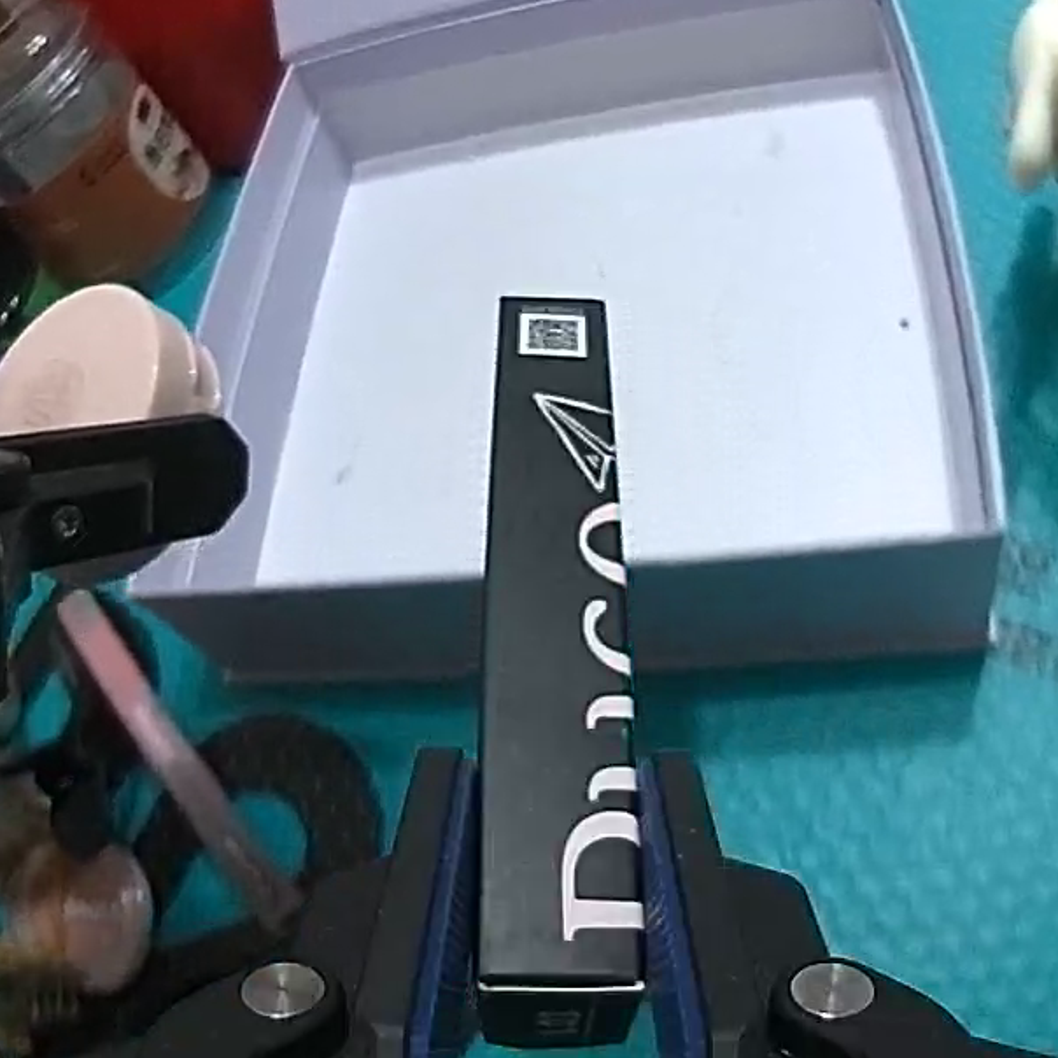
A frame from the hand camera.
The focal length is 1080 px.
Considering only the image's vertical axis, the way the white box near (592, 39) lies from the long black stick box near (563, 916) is up.
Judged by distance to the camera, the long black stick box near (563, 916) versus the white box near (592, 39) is closer.
